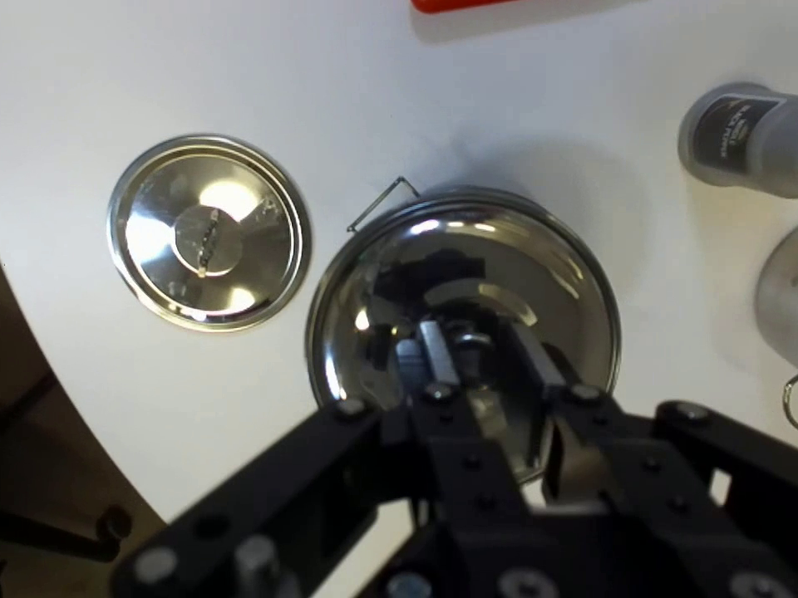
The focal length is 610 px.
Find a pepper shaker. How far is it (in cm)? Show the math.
Position in the image: (783, 142)
Edges: (772, 194), (790, 93)
Size in the image = √((790 − 772)² + (194 − 93)²) = 103 px
Actual size ≈ 3.8 cm
Depth = focal length × actual size ÷ size in the image = 610 × 3.8 ÷ 103 = 22.5 cm
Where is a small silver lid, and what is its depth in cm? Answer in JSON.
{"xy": [209, 238], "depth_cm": 30.6}
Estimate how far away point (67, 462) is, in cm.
138.2
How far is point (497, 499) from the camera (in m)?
0.091
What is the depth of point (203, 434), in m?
0.358
